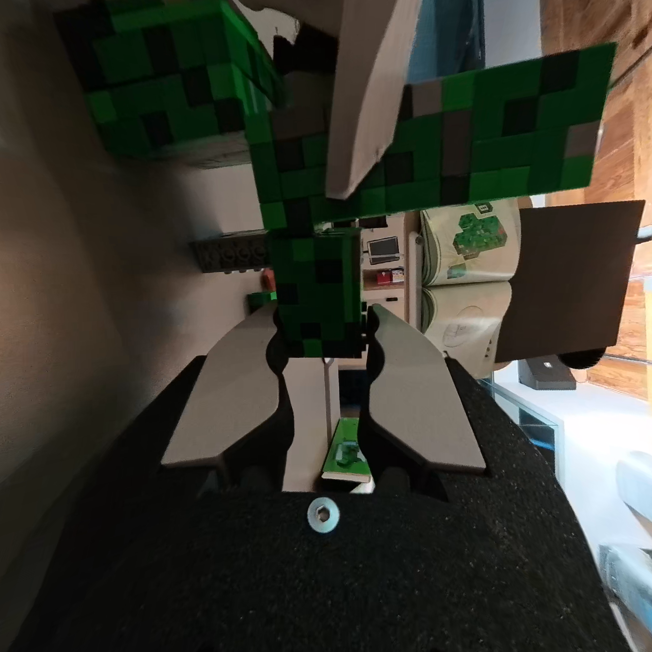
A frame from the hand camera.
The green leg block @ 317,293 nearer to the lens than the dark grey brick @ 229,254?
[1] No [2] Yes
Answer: 2
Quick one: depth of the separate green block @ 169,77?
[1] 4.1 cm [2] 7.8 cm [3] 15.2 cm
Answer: 2
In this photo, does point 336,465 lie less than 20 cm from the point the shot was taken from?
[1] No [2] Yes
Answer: 1
